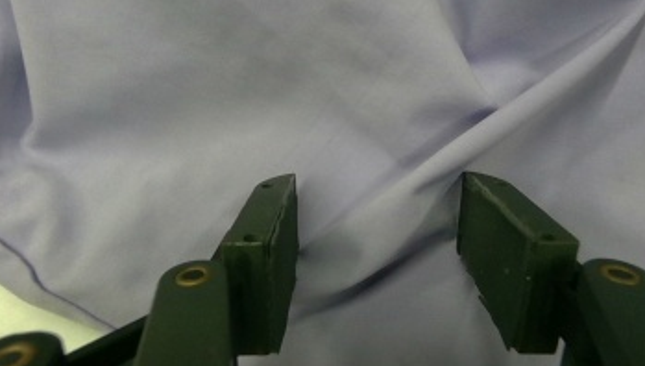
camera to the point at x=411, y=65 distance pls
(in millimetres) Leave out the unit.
106
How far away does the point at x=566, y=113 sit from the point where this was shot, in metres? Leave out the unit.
0.103
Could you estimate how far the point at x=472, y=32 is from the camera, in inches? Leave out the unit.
4.4
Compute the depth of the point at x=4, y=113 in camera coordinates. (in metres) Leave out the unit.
0.139
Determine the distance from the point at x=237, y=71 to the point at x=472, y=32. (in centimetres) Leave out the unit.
6.9
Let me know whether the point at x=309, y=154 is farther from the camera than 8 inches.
no
